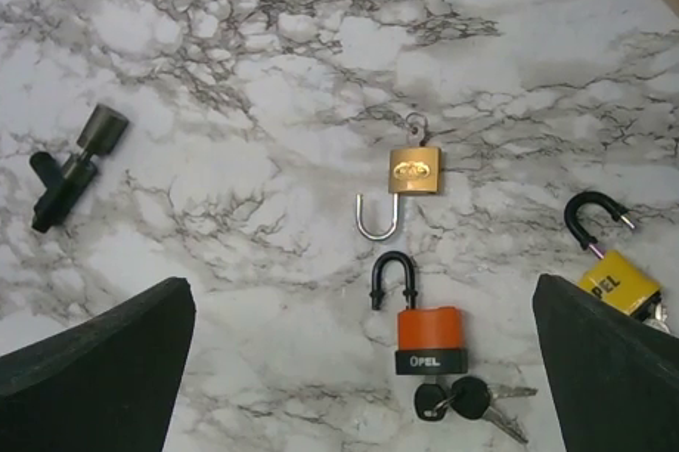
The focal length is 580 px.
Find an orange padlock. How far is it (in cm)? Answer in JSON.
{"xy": [433, 350], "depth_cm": 36.6}
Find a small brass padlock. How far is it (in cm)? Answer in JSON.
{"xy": [414, 166], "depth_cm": 40.1}
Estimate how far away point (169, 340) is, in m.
0.132
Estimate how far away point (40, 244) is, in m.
0.541
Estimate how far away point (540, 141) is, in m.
0.383
